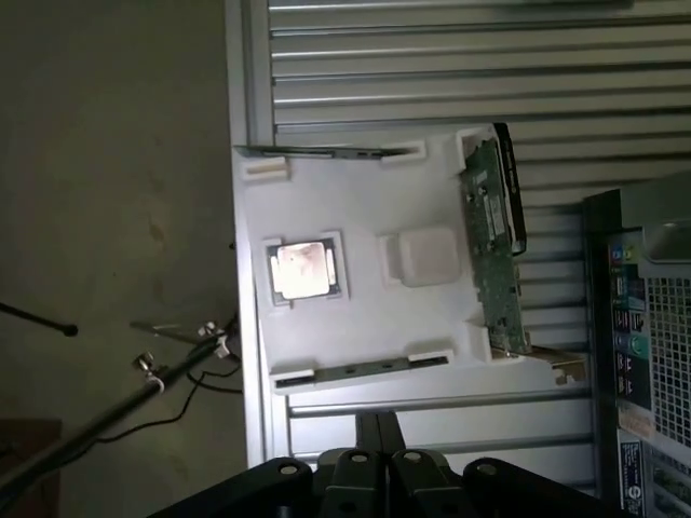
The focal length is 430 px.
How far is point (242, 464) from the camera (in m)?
1.205
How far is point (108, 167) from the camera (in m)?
1.215
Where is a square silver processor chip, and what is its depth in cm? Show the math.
Location: (303, 267)
Endpoints: (271, 275), (335, 266)
Span in pixels = √((335 − 271)² + (275 − 266)²) = 65 px
Real span ≈ 5.0 cm
Depth = focal length × real span ÷ span in pixels = 430 × 5.0 ÷ 65 = 33.1 cm
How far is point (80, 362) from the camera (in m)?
1.205
